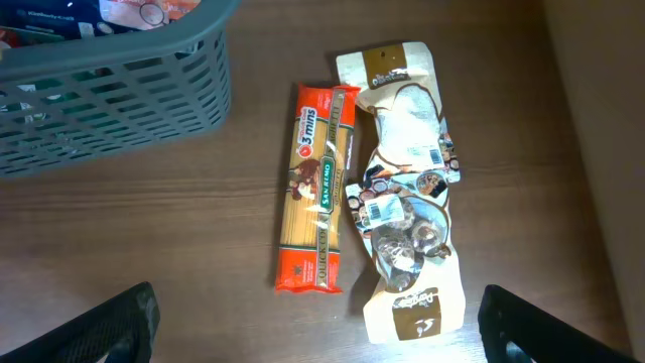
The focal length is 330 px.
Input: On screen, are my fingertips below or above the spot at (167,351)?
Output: above
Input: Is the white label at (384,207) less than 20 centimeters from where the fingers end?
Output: no
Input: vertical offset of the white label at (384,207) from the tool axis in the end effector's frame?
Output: down 15.6 centimeters
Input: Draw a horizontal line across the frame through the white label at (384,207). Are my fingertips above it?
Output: no
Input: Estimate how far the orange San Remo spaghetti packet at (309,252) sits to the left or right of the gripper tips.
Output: left 1.5 centimeters
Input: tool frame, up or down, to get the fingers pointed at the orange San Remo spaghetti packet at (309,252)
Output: down
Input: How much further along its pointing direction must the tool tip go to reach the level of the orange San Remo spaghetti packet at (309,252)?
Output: about 27.8 centimeters
